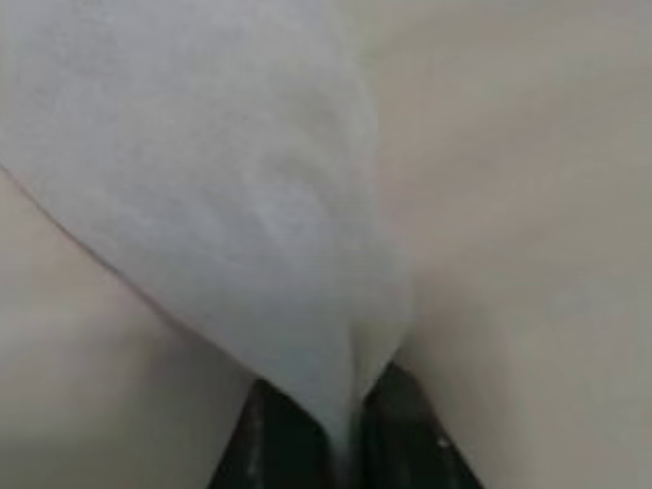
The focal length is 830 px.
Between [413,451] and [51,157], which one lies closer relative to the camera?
[413,451]

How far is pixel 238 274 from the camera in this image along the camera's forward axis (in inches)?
3.64

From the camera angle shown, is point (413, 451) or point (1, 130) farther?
point (1, 130)

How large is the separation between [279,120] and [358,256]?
19mm

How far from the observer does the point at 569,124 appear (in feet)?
0.345

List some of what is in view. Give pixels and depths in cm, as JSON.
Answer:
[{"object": "crumpled white tissue", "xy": [206, 181], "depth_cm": 9.5}]

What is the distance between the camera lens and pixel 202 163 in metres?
0.096

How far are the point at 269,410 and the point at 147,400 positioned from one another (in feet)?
0.078

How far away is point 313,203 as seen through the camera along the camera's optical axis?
95mm

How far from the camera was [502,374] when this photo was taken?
0.096 meters

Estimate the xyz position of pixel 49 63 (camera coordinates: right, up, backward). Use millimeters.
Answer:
(-34, 22, -99)

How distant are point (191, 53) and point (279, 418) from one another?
0.046m

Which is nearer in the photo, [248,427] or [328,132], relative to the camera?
[248,427]

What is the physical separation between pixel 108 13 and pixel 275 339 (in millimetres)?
45

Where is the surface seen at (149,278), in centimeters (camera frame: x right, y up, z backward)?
(-2.1, -0.4, -9.6)

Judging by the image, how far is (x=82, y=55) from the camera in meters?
0.099

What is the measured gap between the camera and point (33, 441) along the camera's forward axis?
96 mm

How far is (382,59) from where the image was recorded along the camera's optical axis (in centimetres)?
10.4
